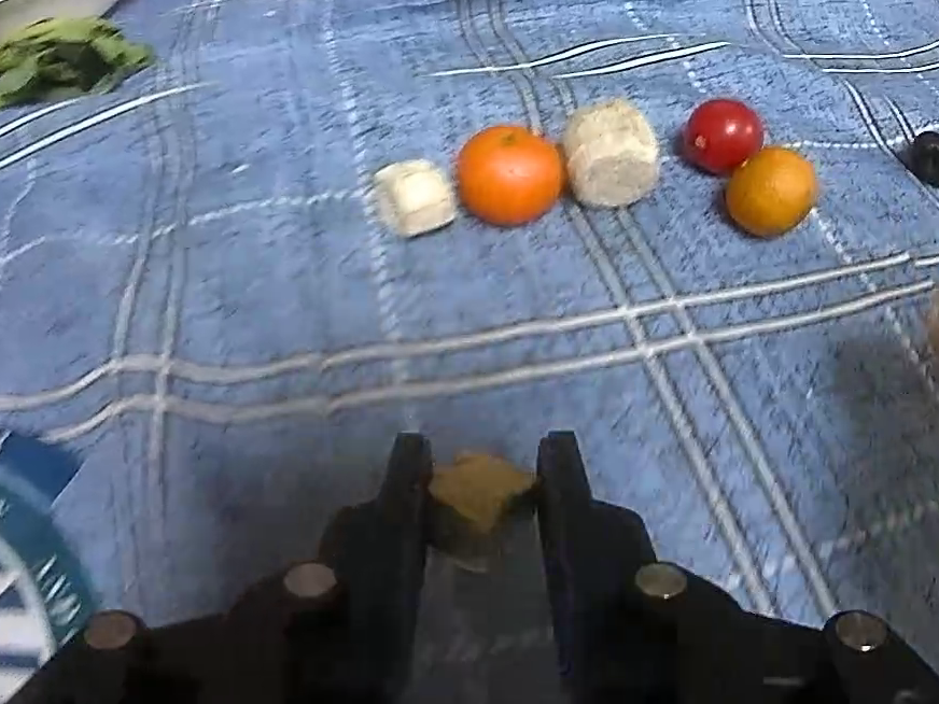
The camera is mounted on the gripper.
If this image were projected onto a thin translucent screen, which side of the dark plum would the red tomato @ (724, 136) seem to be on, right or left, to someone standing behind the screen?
right
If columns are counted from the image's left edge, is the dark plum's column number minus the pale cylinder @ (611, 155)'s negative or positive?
positive
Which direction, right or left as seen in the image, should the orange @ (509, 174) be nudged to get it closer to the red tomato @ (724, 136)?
right
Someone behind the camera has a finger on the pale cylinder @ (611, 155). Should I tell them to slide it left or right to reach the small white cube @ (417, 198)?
left
